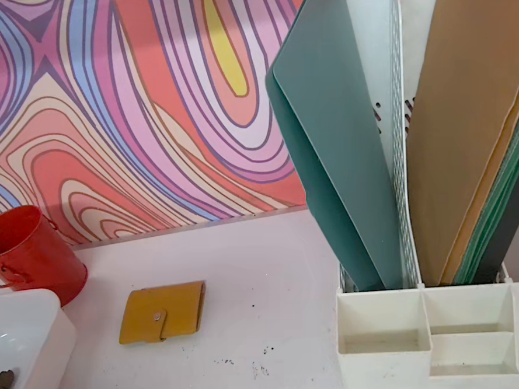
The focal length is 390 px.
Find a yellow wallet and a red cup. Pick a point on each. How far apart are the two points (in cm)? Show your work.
Yellow wallet: pixel (163, 311), depth ≈ 52.1 cm
Red cup: pixel (31, 267), depth ≈ 53.1 cm
Gap across the image ≈ 19.0 cm
Depth gap = 53.1 - 52.1 = 1.0 cm
Straight-line distance = sqrt(gap across the image^2 + depth gap^2) = sqrt(19.0^2 + 1.0^2) = 19.0 cm
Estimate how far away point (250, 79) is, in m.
0.53
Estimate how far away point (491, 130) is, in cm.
29.7
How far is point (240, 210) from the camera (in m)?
0.67
